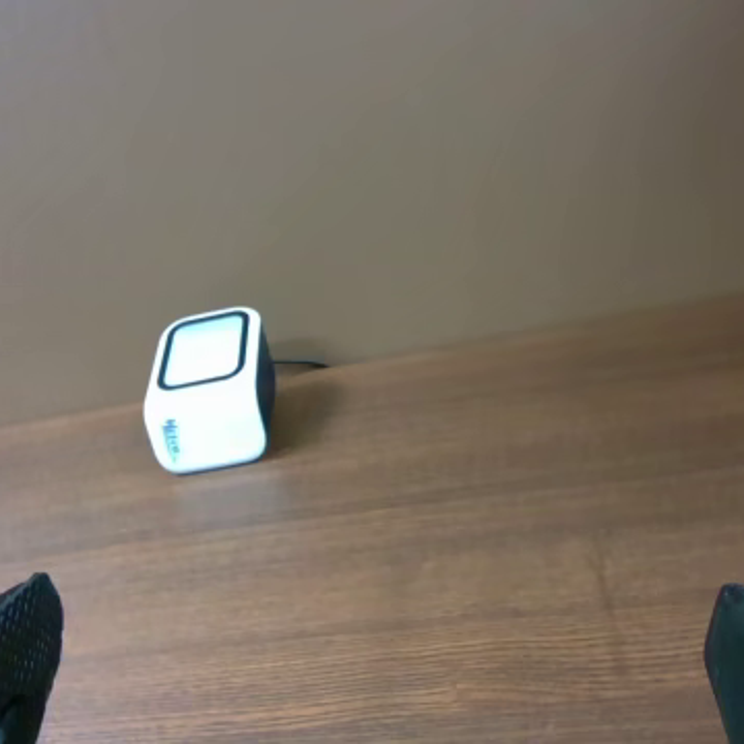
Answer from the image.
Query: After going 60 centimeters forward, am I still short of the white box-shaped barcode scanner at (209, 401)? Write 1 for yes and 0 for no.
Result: 0
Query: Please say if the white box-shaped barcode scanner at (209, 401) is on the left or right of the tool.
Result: left
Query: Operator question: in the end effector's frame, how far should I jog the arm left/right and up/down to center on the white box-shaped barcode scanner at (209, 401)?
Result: left 13.3 centimeters, down 16.0 centimeters
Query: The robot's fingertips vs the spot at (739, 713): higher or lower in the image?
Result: higher
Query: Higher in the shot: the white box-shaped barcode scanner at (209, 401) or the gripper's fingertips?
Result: the white box-shaped barcode scanner at (209, 401)
